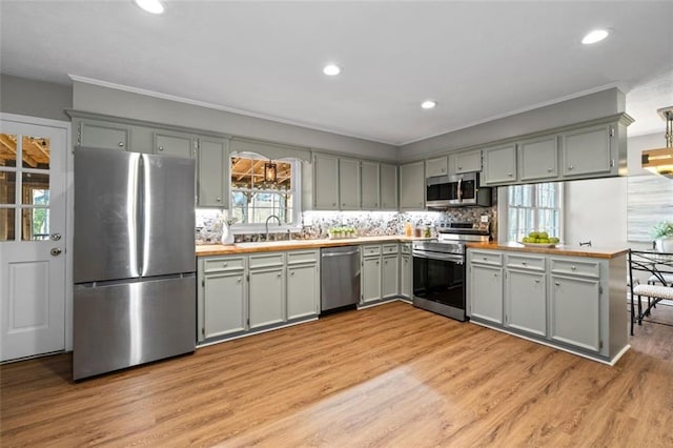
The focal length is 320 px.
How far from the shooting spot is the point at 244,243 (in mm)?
4027

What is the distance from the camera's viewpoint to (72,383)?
254 cm

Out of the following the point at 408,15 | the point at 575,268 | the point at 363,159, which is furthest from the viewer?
the point at 363,159

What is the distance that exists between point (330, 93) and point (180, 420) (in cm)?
310

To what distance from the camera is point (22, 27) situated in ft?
7.31

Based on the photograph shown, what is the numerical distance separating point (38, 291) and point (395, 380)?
343cm

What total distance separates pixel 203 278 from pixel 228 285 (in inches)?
10.8

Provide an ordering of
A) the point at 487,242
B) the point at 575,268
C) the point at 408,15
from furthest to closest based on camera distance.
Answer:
the point at 487,242, the point at 575,268, the point at 408,15

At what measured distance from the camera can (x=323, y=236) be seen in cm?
490

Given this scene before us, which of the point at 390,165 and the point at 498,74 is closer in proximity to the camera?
the point at 498,74

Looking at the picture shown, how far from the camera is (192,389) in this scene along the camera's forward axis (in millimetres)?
2445

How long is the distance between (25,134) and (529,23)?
14.3 ft

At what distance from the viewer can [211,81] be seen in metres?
3.06

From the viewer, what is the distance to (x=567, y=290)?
10.2 ft

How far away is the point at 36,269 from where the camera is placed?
305 centimetres

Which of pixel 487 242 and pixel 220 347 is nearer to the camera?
pixel 220 347

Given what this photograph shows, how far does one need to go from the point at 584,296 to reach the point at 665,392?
0.86 m

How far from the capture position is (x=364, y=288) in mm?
4559

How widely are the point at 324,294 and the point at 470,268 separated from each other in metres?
1.88

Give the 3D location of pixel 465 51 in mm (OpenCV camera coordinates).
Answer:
(1009, -1354, 2496)

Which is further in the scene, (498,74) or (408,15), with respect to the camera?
(498,74)

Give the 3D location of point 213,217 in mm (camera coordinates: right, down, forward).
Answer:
(-1490, -83, 3877)

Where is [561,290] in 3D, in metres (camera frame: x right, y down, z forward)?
(2.22, 0.66, 3.15)
